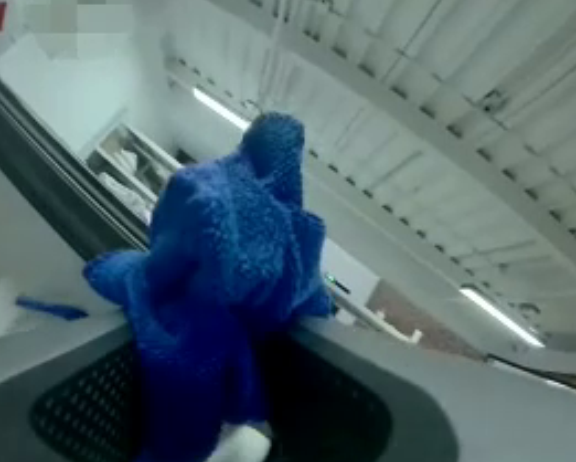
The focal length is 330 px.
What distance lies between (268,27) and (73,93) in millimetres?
1805

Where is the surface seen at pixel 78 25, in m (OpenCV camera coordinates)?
(-1.502, -1.453, 1.789)

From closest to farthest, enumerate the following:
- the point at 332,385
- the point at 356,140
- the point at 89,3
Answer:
the point at 332,385 < the point at 89,3 < the point at 356,140

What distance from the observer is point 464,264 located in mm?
3585

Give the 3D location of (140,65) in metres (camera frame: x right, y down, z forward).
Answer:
(-1.537, -1.719, 2.968)

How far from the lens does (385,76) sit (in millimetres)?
2108

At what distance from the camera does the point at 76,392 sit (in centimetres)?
6.6

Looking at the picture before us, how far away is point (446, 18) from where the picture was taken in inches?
58.55

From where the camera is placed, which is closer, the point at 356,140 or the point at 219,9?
the point at 219,9

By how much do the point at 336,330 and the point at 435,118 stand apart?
2.429 meters

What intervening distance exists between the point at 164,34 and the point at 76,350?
12.384ft

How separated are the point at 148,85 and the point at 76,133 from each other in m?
1.130

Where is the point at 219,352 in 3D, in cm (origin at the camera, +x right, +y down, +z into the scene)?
(-1.9, 3.5, 9.6)

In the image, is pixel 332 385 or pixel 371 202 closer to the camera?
pixel 332 385

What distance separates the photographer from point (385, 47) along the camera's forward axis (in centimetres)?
189.1

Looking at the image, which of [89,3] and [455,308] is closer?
[89,3]

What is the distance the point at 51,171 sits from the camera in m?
0.139

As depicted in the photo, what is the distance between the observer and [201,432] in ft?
0.335

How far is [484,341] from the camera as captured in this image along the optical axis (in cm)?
378.8

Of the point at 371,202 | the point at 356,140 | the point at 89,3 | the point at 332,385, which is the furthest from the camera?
the point at 371,202

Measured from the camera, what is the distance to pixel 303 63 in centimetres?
217.2

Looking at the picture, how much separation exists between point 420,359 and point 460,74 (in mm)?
2142

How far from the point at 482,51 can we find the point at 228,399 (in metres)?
2.041
